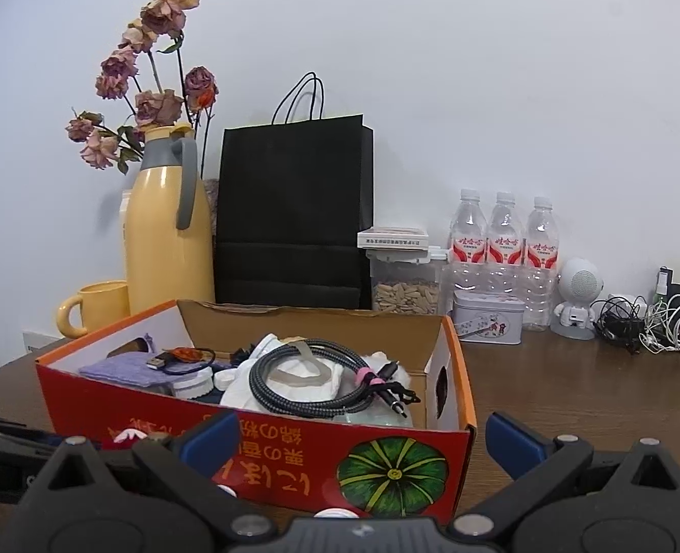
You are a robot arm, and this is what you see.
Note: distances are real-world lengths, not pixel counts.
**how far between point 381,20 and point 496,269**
52.2 cm

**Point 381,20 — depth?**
61.3 cm

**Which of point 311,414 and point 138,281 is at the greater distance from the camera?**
point 138,281

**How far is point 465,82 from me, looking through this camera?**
60.0 cm

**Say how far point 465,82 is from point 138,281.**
63.7 cm

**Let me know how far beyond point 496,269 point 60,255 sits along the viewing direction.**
31.6 cm

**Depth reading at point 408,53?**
61.4 cm

